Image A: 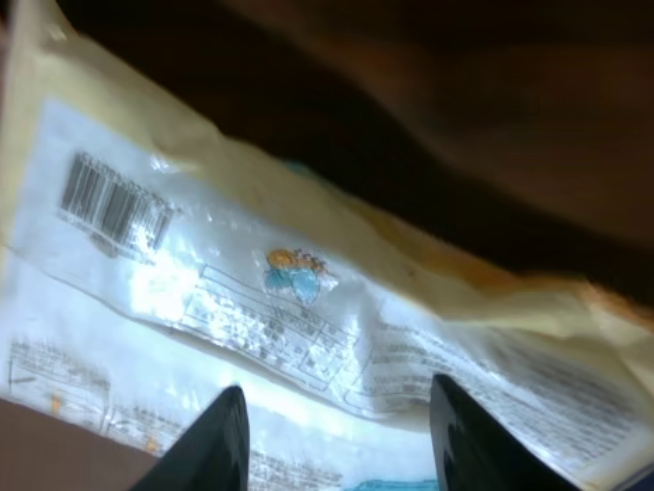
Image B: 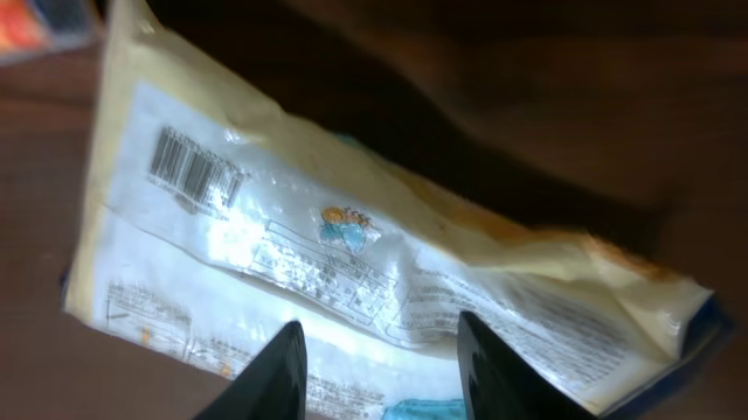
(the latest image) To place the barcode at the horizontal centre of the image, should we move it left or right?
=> right
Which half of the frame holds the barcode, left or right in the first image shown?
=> left
